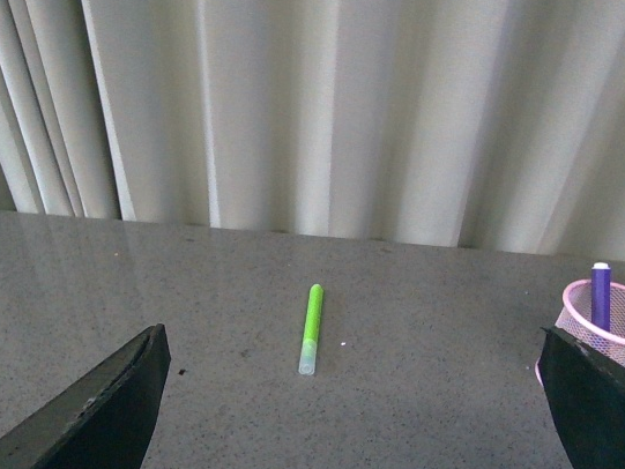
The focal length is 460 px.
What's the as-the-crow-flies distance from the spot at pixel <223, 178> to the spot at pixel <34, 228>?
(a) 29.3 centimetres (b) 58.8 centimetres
a
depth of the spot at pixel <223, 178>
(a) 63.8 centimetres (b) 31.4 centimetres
a
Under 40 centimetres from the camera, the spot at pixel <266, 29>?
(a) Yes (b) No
b
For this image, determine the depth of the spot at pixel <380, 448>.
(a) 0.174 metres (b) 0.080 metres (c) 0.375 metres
c
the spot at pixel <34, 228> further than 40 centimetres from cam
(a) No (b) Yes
b
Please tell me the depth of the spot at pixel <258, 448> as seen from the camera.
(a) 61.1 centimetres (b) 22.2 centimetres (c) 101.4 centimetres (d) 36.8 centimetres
d
